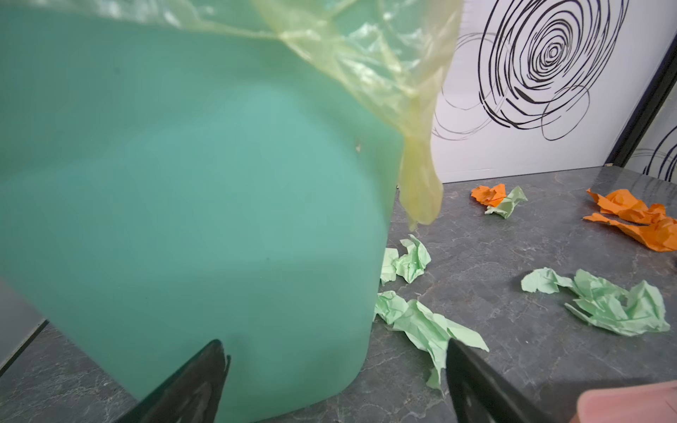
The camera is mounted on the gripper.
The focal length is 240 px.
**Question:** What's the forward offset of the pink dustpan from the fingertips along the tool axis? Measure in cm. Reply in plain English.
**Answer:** Approx. 3.8 cm.

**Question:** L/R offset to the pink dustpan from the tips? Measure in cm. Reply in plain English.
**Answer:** For the pink dustpan: 22.0 cm right.

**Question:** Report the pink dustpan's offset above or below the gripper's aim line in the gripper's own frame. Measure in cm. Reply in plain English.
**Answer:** The pink dustpan is 12.1 cm down.

